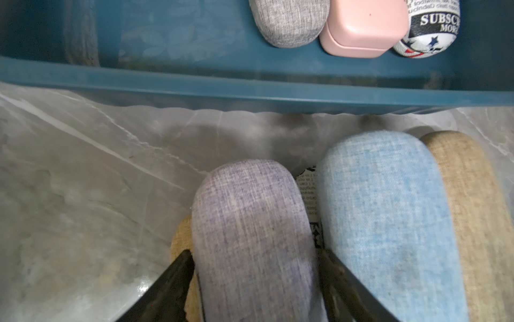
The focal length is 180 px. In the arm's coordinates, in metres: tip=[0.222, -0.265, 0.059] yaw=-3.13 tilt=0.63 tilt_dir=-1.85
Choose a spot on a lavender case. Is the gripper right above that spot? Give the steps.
Lavender case: at (250, 222)
Going straight down, the gripper lands at: (255, 261)
Offset right in the picture: about -0.007 m
Offset up in the picture: about 0.021 m
Picture right, in the arm's axes = (cos(yaw), sin(yaw)) = (cos(-3.13), sin(-3.13)) = (-1.000, -0.012)
Picture up, in the arm's axes = (-sin(yaw), cos(yaw)) = (0.012, -1.000)
Move = offset right * picture right + offset up * picture up = -0.007 * (-1.000, -0.012) + 0.021 * (0.012, -1.000) = (0.007, -0.021) m
New position = tip + move = (0.222, -0.265) + (0.007, -0.021) = (0.229, -0.286) m
Distance to move = sqrt(0.007^2 + (-0.021)^2) = 0.022 m
Lined up (within 0.02 m)? 0.022 >= 0.02, so no
